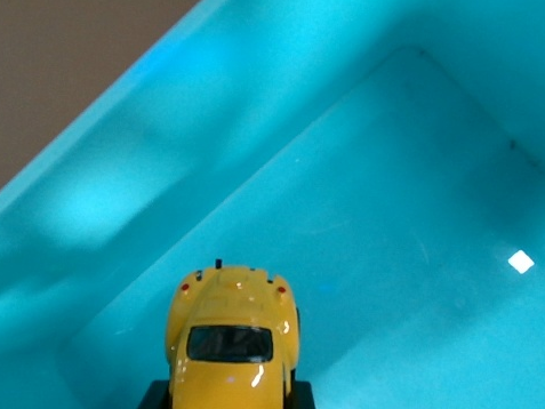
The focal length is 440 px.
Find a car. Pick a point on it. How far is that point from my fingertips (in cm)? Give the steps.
Where the fingertips would meet: pixel (233, 407), depth ~ 16.4 cm
Car: pixel (232, 333), depth ~ 13.9 cm
Ahead = object depth - fingertip depth = 13.9 - 16.4 = -2.5 cm
Right of the fingertips ~ 0.1 cm
Down from the fingertips ~ -3.3 cm
Total distance = sqrt(ahead**2 + right**2 + down**2) = sqrt((-2.5)**2 + 0.1**2 + (-3.3)**2) = 4.1 cm
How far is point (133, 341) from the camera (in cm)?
20.7
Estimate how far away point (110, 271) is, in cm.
18.1
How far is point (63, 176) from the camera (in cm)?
10.9
